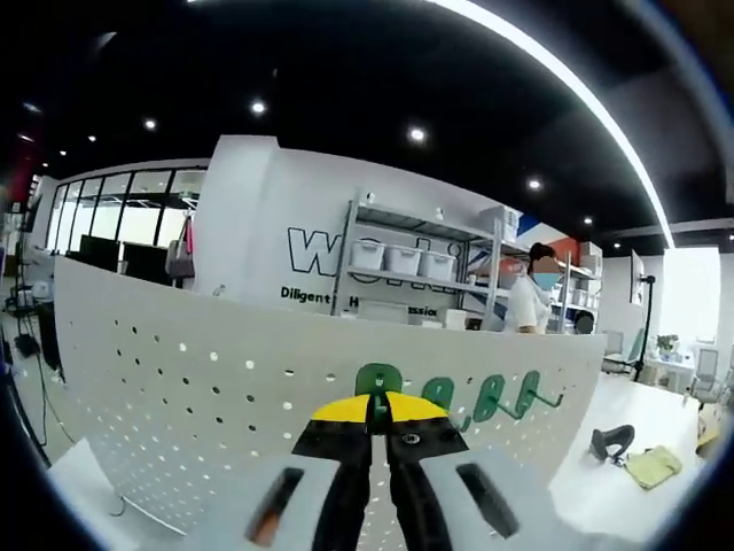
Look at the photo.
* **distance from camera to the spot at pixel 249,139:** 209 centimetres.
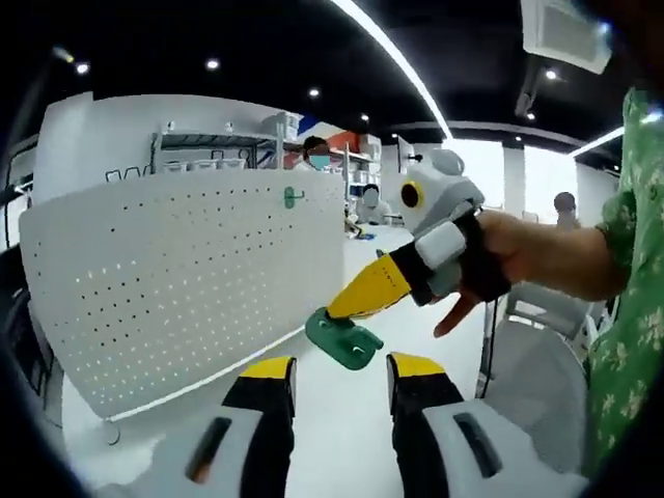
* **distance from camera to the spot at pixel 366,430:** 25 centimetres.
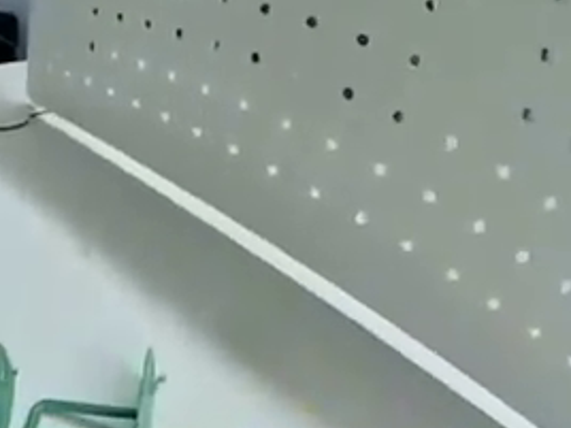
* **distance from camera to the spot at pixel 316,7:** 19 centimetres.
